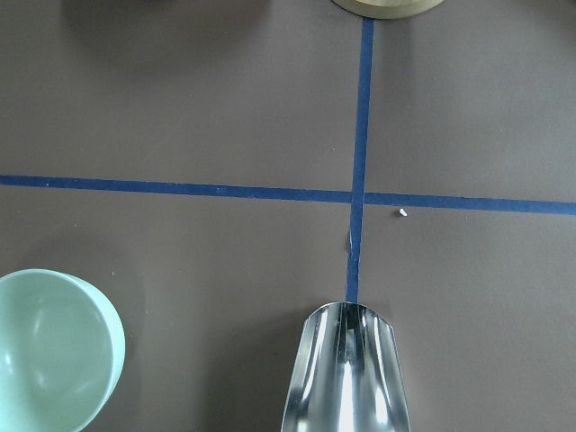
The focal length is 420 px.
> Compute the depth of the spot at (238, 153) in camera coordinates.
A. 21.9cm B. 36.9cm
B
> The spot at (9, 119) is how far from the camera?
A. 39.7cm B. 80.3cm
A
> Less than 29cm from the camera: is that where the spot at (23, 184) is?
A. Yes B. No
B
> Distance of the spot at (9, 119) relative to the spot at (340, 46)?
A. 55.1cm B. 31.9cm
B
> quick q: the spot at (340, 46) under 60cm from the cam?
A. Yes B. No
A
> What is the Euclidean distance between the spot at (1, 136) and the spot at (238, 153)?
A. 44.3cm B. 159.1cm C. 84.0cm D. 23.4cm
D
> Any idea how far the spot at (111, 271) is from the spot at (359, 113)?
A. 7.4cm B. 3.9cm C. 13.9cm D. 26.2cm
D
